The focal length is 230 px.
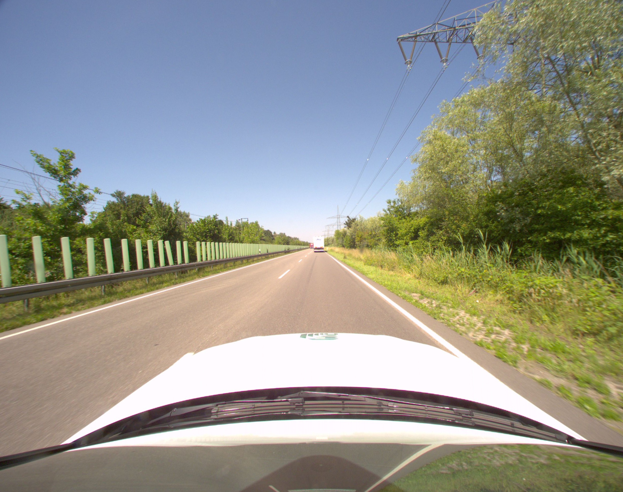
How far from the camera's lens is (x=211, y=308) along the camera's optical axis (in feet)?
19.3

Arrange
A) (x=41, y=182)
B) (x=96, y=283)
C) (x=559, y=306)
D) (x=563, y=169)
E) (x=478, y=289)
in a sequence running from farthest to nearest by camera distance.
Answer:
1. (x=563, y=169)
2. (x=41, y=182)
3. (x=96, y=283)
4. (x=478, y=289)
5. (x=559, y=306)

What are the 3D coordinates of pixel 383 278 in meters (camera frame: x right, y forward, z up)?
(2.93, 10.06, -1.44)

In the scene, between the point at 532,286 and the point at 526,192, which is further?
the point at 526,192

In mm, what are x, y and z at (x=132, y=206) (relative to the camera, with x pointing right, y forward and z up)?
(-41168, 52220, 8521)

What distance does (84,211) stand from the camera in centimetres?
1031

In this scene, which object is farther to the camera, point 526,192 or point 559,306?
point 526,192

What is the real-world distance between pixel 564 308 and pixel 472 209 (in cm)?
947

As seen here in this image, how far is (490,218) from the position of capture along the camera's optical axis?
390 inches

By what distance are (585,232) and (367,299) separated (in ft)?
22.1

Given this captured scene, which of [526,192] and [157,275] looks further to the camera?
[157,275]

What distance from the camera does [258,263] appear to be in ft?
73.9

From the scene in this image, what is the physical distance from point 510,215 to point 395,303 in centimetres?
619

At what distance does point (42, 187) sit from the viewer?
9169 mm

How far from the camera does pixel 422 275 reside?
32.6 ft

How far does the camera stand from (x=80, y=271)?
9324mm

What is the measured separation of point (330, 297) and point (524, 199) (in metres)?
8.10

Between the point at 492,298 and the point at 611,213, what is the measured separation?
3.39 metres

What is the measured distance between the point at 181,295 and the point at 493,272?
31.1 feet

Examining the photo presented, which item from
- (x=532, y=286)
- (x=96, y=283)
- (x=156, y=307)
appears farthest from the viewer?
(x=96, y=283)

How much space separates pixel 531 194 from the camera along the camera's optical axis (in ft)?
27.0

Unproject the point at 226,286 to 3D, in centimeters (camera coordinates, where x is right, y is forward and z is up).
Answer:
(-350, 912, -163)

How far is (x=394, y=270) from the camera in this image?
12265mm
